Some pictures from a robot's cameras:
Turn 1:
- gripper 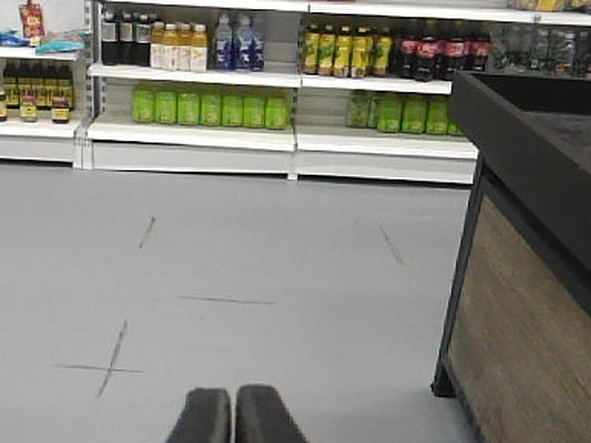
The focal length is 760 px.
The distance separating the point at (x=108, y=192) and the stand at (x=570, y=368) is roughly 2.11 m.
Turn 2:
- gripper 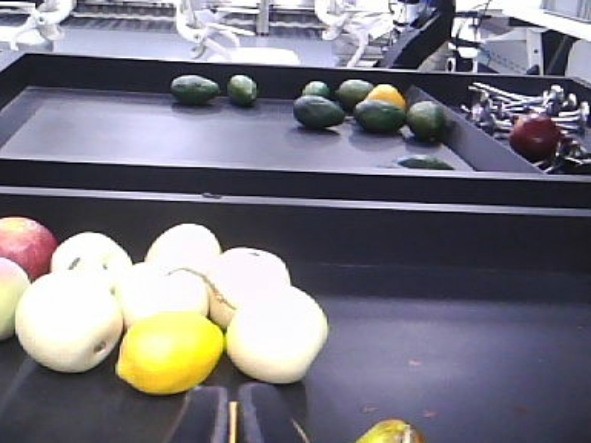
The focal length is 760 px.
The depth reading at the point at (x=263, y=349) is 0.59 m.
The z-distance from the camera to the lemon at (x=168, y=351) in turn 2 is 0.57 m.
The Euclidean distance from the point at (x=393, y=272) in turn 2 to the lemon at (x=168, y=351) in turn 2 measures 0.35 m.
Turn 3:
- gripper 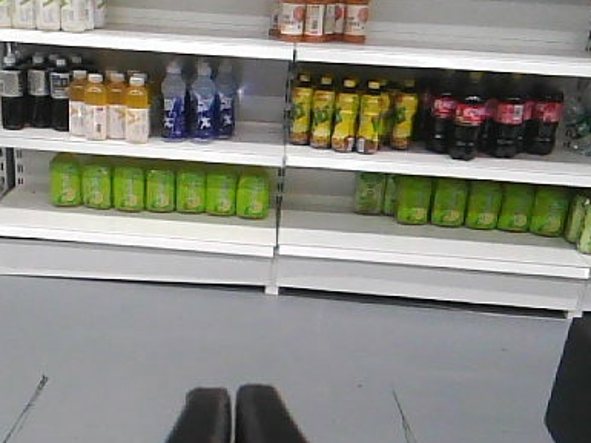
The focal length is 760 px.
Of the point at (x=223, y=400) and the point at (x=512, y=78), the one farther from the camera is the point at (x=512, y=78).
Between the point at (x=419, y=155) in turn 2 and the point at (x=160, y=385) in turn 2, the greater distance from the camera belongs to the point at (x=419, y=155) in turn 2.
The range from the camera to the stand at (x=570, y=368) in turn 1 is 1.13 m.
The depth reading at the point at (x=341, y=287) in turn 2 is 0.81 m.
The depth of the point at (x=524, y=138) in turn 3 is 2.32 m.
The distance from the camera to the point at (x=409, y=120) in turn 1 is 3.39 m.
